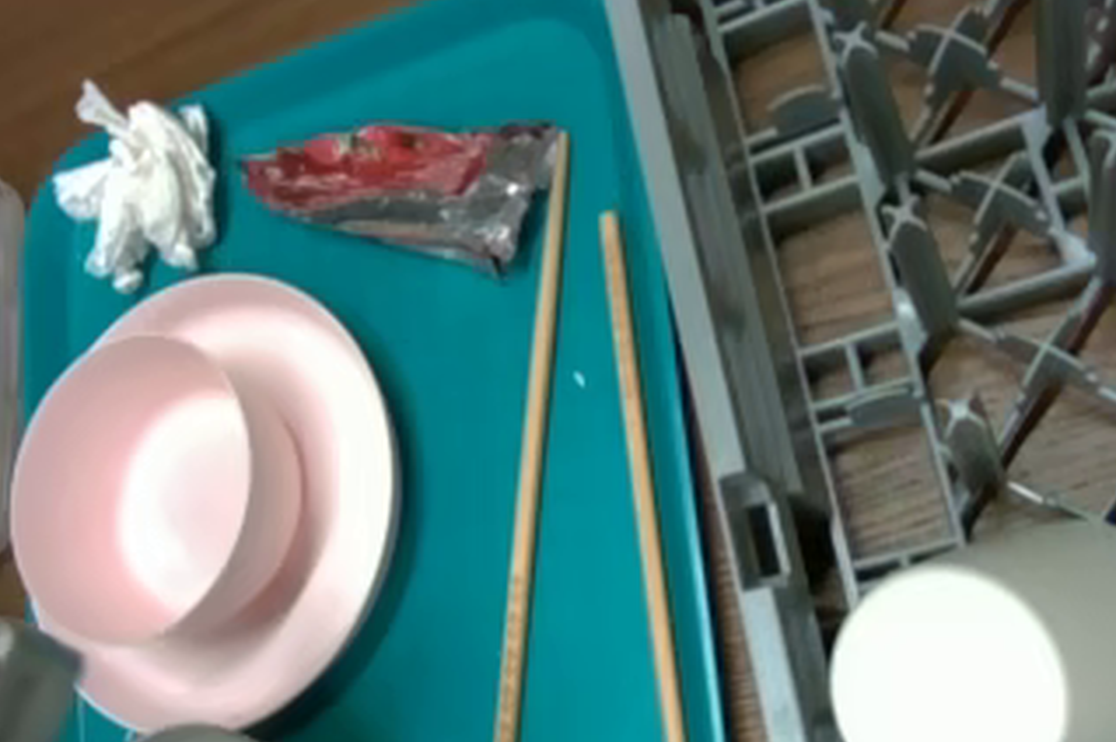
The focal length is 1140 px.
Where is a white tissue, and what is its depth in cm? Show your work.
Pixel: (141, 190)
Endpoints: (116, 288), (157, 107)
Apparent span = sqrt((157 - 116)**2 + (288 - 107)**2) = 186 px
Real span ~ 7.9 cm
Depth = focal length * real span / apparent span = 1140 * 7.9 / 186 = 48.4 cm
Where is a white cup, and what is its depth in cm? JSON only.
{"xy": [1026, 652], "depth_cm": 23.8}
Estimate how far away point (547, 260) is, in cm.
42.1
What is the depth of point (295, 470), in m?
0.431
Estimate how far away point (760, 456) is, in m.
0.296
